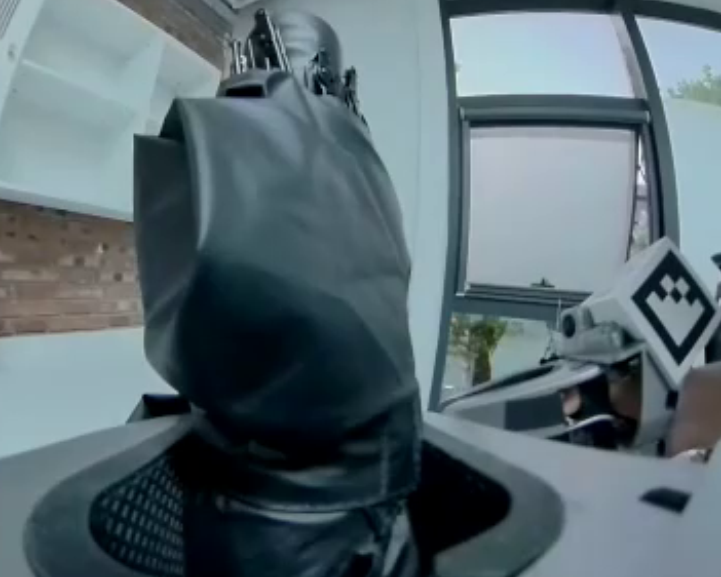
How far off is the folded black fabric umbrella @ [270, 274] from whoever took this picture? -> 6.7 cm
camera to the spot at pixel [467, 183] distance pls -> 132.1 cm
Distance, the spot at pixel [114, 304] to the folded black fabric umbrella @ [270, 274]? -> 135.5 cm
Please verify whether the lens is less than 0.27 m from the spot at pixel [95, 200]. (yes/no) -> no
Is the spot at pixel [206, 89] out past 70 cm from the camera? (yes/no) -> yes
